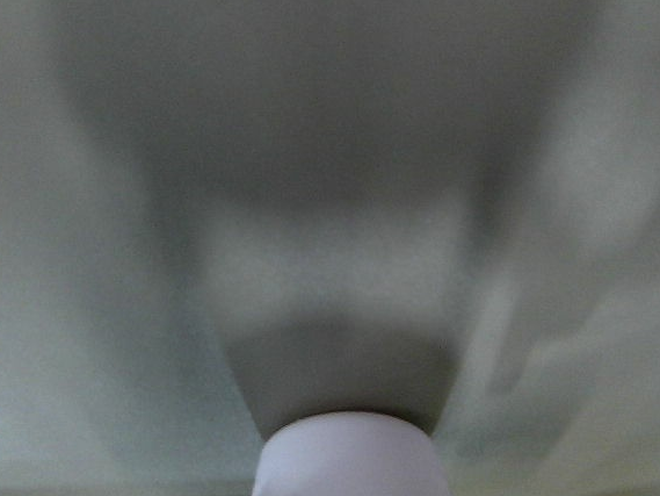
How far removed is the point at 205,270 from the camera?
12.1 cm

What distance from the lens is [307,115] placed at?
93 mm

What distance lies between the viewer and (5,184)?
102mm

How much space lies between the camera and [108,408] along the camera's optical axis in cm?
16.5

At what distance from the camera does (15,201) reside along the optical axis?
105 millimetres

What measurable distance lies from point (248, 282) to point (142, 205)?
0.031m

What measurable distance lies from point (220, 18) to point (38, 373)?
0.118 meters

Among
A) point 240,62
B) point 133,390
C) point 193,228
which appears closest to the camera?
point 240,62

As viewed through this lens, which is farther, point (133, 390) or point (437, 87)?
point (133, 390)

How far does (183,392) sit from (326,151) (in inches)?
3.75

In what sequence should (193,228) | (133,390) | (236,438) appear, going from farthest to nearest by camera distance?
(236,438) > (133,390) > (193,228)

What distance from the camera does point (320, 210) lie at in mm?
109

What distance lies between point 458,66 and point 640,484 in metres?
0.210

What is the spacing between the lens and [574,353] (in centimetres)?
14.9

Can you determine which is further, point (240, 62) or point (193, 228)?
point (193, 228)

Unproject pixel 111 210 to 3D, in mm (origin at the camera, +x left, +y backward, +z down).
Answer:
(44, -108, -8)

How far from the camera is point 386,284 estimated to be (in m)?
0.126

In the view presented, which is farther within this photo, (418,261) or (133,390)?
(133,390)

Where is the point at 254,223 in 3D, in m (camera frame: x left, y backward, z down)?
(0.016, -0.111, -0.005)

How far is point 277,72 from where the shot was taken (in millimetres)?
87

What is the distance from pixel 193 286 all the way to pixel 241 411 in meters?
0.061

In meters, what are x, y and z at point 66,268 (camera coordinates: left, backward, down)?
(0.059, -0.120, 0.005)

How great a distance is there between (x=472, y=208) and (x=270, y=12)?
5.6cm
